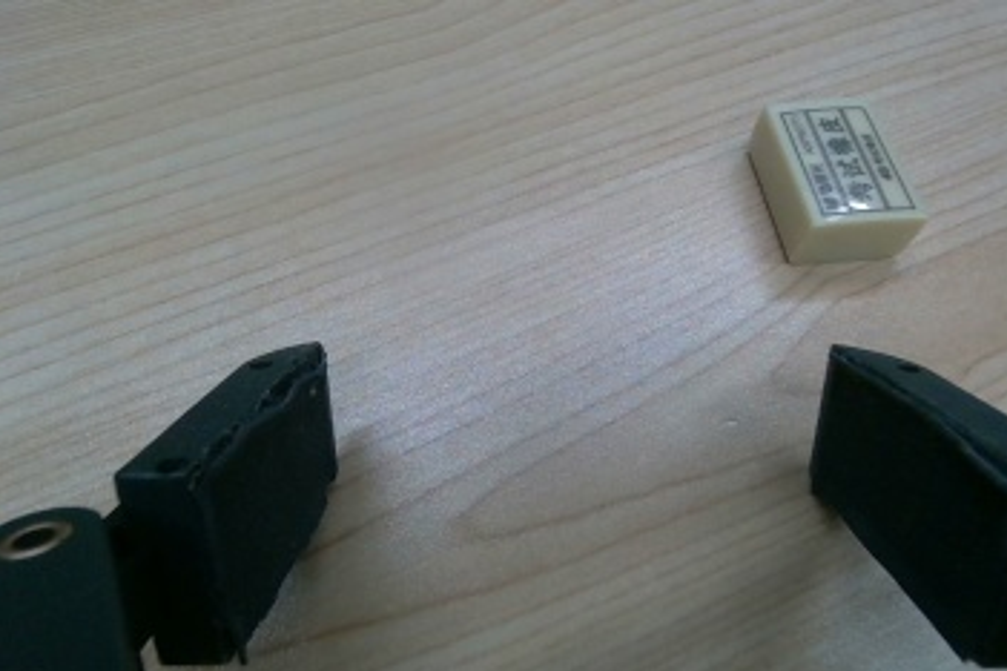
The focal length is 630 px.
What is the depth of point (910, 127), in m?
0.14
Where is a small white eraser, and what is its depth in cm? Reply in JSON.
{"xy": [850, 216], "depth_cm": 11.2}
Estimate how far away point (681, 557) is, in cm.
9.7
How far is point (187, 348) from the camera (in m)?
0.11
